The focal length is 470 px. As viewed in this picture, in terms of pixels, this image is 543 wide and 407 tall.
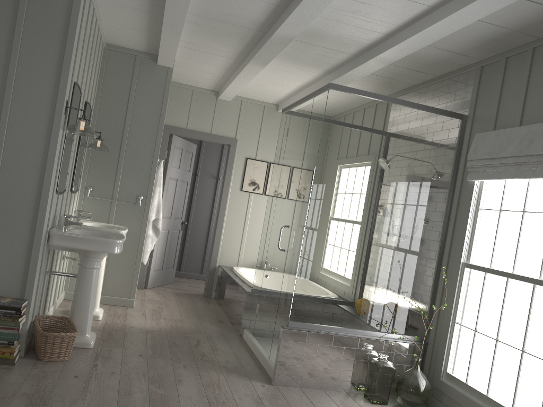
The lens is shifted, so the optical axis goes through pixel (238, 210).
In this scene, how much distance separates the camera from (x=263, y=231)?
473cm

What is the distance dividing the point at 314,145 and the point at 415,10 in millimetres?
1162

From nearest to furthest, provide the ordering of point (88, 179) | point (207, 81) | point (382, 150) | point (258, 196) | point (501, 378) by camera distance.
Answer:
1. point (501, 378)
2. point (382, 150)
3. point (88, 179)
4. point (207, 81)
5. point (258, 196)

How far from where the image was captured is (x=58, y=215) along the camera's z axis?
386 cm

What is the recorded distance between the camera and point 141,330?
4.41 m

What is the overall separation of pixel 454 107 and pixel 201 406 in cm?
314

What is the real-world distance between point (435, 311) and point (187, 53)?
3391 millimetres

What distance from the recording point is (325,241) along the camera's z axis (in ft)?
12.0

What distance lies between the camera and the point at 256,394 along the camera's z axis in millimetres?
3358

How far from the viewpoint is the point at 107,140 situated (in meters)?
5.06

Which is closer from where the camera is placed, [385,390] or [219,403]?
[219,403]

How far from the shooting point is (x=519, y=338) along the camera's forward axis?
2.98 m

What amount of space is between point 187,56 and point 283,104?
5.64 ft

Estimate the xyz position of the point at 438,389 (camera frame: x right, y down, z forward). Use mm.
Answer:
(1535, 1371, 3598)

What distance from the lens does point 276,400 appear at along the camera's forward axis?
10.9 feet

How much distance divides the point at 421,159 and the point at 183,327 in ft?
9.08

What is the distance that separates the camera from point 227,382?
3486mm

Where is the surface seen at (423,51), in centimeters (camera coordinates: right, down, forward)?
(148, -128, 375)

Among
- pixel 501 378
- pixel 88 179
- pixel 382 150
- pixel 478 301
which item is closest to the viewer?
pixel 501 378

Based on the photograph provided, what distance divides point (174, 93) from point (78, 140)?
2.28 meters

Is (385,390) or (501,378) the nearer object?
(501,378)

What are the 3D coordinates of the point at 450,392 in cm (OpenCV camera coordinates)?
(157, 134, 347)

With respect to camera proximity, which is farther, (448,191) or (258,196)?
(258,196)
